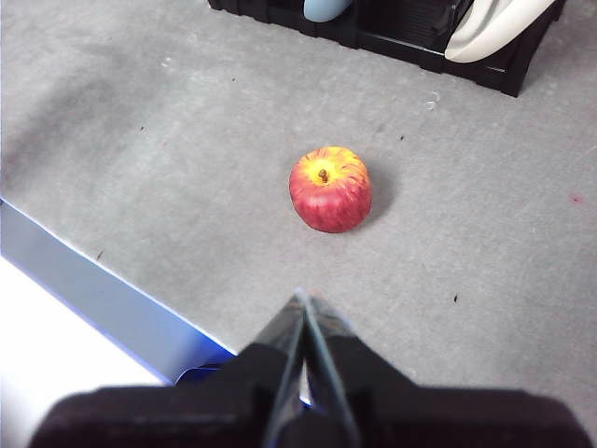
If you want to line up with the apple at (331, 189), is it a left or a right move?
Right

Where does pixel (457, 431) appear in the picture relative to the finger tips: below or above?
Below

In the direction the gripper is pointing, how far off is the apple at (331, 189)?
About 20.9 cm

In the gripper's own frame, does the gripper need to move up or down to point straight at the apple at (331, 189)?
Down

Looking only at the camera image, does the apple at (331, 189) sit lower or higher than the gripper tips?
Higher

